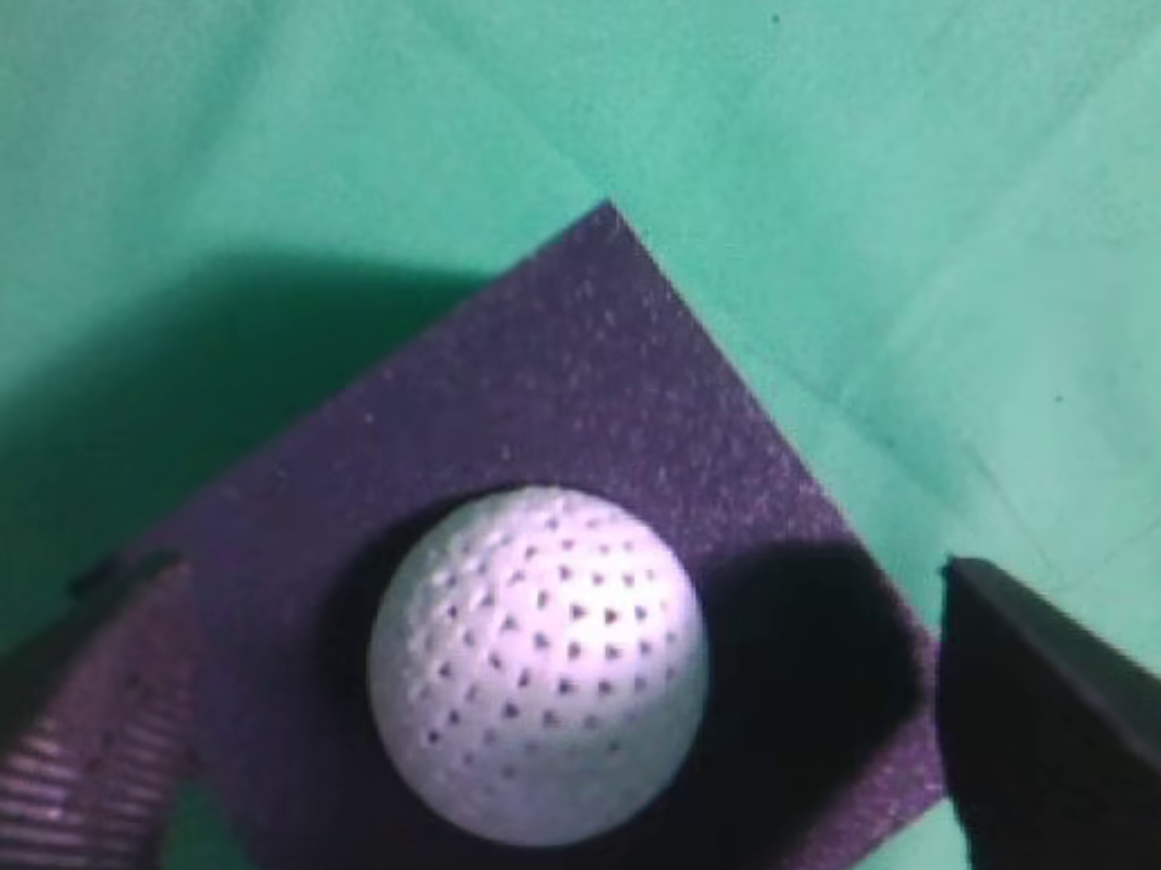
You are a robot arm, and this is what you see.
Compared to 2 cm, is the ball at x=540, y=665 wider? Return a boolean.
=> true
